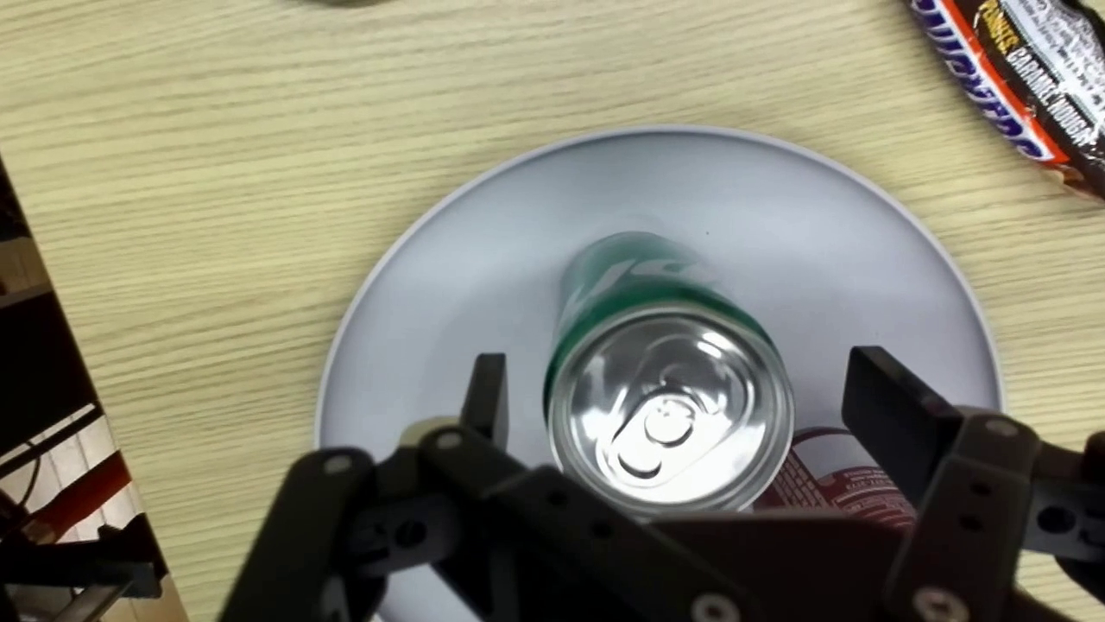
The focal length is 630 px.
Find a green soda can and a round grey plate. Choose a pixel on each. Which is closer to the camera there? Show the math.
Green soda can: at (669, 398), depth ≈ 13.8 cm
Round grey plate: at (838, 270), depth ≈ 23.5 cm
Compare the depths: 13.8 < 23.5
Answer: green soda can
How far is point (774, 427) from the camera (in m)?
0.141
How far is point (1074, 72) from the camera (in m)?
0.196
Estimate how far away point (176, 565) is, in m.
0.280
